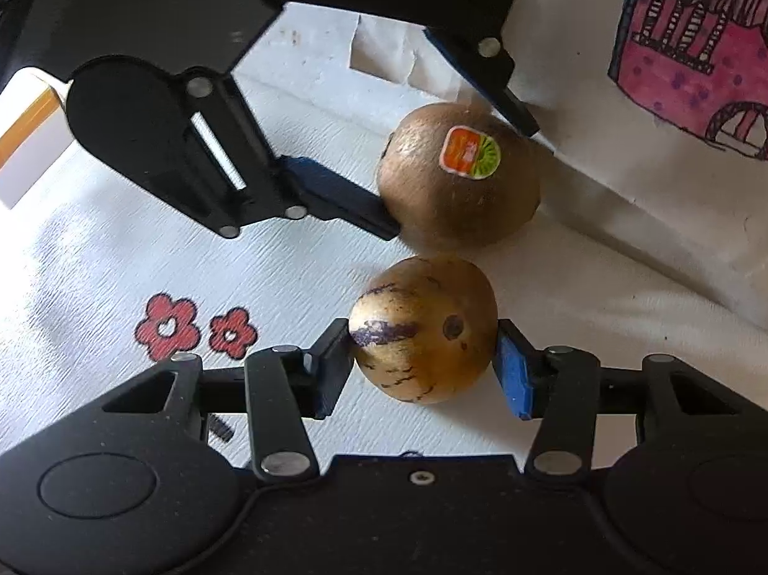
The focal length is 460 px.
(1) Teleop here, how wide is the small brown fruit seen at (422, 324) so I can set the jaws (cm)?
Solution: 4.3 cm.
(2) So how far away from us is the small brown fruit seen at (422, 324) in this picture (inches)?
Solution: 4.9 in.
